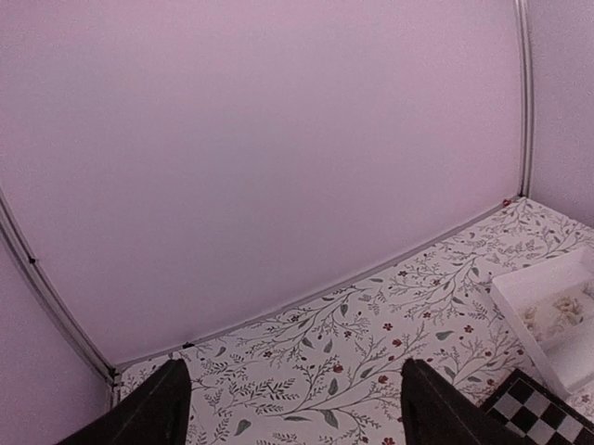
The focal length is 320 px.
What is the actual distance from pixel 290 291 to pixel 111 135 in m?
0.437

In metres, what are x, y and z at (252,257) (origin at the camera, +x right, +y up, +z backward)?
(-0.075, -0.071, -0.568)

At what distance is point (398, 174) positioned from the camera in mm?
612

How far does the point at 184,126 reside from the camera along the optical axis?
17.54 inches

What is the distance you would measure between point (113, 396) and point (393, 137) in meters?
0.748

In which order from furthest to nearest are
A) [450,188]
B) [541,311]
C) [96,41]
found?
[450,188], [541,311], [96,41]

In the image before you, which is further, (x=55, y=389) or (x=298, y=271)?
(x=298, y=271)

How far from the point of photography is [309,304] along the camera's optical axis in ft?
1.986

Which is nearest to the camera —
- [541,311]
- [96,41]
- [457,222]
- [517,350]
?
[96,41]

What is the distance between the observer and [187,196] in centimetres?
48.6

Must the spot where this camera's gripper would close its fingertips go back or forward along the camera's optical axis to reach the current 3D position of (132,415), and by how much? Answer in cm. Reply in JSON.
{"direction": "back", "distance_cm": 3.6}

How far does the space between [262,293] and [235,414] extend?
24.6 centimetres

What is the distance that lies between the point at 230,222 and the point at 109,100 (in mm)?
280

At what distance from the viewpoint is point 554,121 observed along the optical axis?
61.8 centimetres

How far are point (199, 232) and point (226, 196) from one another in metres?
0.078

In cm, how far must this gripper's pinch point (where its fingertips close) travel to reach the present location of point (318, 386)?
40.0

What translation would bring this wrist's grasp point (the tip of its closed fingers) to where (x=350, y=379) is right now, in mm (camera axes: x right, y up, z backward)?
(85, -195, -342)

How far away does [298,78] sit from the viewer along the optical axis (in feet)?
1.563

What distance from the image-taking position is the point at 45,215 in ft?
1.338

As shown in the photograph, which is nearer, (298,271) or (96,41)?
(96,41)

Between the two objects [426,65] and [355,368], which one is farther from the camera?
[426,65]

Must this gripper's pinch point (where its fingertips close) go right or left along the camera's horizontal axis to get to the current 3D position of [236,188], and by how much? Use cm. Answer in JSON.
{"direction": "left", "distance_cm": 9.5}

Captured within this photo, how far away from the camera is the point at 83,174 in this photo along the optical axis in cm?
41.3

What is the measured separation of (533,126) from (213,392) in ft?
3.275

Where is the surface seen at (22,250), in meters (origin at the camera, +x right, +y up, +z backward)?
(-0.460, -0.055, -0.398)

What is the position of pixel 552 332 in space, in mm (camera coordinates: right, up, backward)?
(426, -189, -378)

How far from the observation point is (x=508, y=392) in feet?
1.046
